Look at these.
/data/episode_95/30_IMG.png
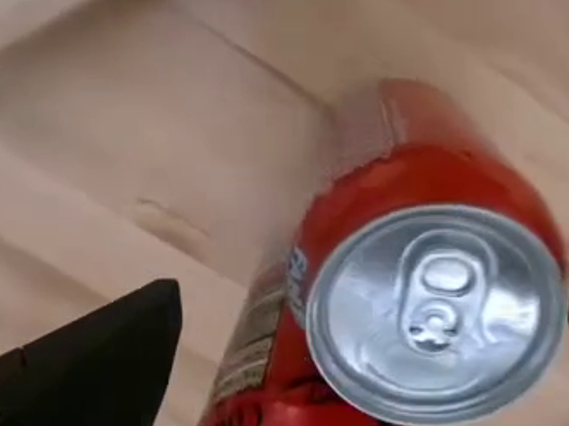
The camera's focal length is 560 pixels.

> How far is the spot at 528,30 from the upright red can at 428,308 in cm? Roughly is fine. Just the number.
14
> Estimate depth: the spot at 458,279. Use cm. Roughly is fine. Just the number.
10
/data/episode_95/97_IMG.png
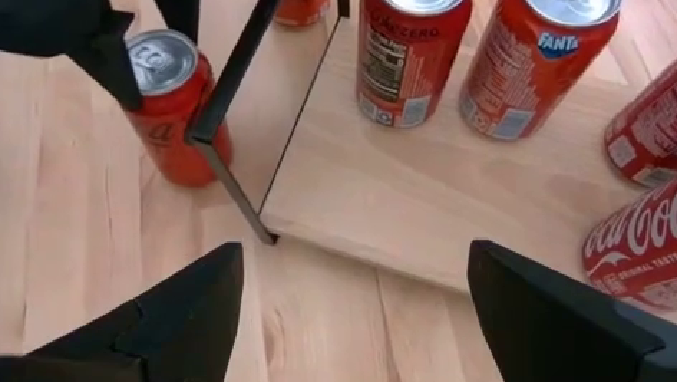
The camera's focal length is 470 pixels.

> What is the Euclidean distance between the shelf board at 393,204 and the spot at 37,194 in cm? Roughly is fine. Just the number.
30
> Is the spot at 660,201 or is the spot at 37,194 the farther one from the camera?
spot at 37,194
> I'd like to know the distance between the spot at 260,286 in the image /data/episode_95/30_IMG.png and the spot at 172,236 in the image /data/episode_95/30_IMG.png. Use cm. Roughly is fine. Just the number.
6
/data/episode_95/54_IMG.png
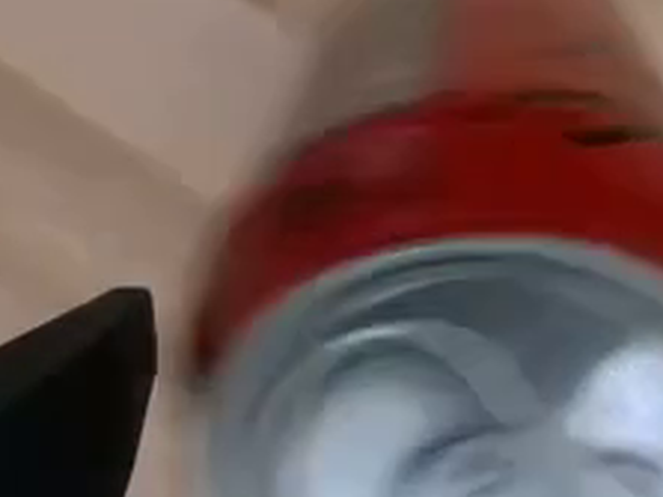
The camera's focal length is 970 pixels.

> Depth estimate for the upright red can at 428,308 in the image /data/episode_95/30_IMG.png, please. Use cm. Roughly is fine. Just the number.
11
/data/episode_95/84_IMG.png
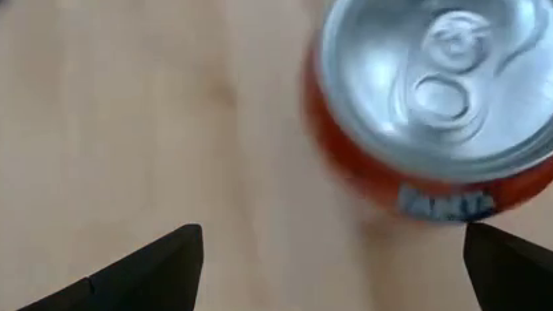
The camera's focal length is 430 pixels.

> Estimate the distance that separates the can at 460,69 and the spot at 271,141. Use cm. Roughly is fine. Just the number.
13
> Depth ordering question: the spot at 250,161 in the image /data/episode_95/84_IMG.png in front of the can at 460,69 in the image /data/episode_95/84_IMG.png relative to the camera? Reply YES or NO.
NO
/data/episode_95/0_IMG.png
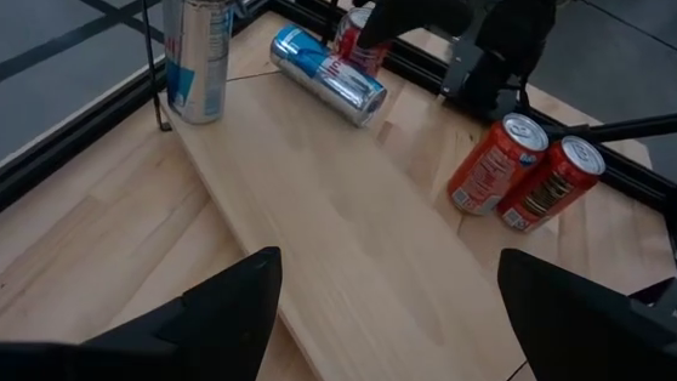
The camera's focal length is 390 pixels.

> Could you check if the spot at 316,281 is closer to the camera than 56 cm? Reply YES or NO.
YES
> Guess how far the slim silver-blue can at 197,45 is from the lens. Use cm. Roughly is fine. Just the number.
33
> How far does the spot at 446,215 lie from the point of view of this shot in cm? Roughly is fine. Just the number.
47
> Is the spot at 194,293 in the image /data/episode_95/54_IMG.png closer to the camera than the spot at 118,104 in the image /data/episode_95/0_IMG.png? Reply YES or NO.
YES
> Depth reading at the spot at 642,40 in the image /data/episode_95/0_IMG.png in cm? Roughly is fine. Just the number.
341
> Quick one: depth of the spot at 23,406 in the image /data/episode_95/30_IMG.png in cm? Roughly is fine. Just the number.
6
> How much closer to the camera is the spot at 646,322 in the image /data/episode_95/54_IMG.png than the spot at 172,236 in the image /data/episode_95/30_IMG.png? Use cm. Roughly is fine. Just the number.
17
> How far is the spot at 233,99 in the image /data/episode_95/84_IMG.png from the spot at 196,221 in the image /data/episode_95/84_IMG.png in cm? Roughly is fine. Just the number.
6
